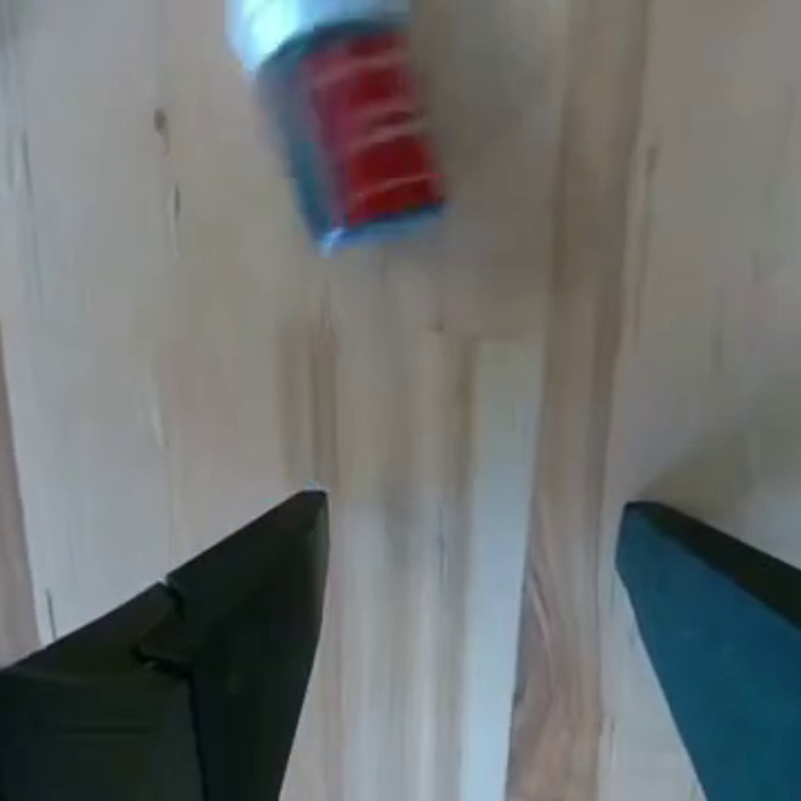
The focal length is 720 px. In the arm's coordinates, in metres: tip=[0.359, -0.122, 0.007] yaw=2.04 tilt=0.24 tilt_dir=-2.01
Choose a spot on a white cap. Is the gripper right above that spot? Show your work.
White cap: pixel (265, 36)
Going straight down, the gripper lands at: (492, 532)
Offset right in the picture ~ -0.024 m
Offset up in the picture ~ 0.065 m
Picture right, in the arm's axes = (cos(yaw), sin(yaw)) = (cos(2.04), sin(2.04)) = (-0.452, 0.892)
Picture up, in the arm's axes = (-sin(yaw), cos(yaw)) = (-0.892, -0.452)
Move = offset right * picture right + offset up * picture up = -0.024 * (-0.452, 0.892) + 0.065 * (-0.892, -0.452) = (-0.047, -0.051) m
Goal = tip + move = (0.359, -0.122) + (-0.047, -0.051) = (0.312, -0.173) m
Length of the move = sqrt((-0.047)**2 + (-0.051)**2) = 0.069 m
Lined up (within 0.02 m)? 0.069 >= 0.02, so no
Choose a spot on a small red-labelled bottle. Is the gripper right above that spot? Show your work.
Small red-labelled bottle: pixel (323, 54)
Going straight down, the gripper lands at: (492, 532)
Offset right in the picture ~ -0.017 m
Offset up in the picture ~ 0.062 m
Picture right, in the arm's axes = (cos(yaw), sin(yaw)) = (cos(2.04), sin(2.04)) = (-0.452, 0.892)
Picture up, in the arm's axes = (-sin(yaw), cos(yaw)) = (-0.892, -0.452)
Move = offset right * picture right + offset up * picture up = -0.017 * (-0.452, 0.892) + 0.062 * (-0.892, -0.452) = (-0.048, -0.043) m
Goal = tip + move = (0.359, -0.122) + (-0.048, -0.043) = (0.311, -0.165) m
Length of the move = sqrt((-0.048)**2 + (-0.043)**2) = 0.064 m
Lined up (within 0.02 m)? 0.064 >= 0.02, so no
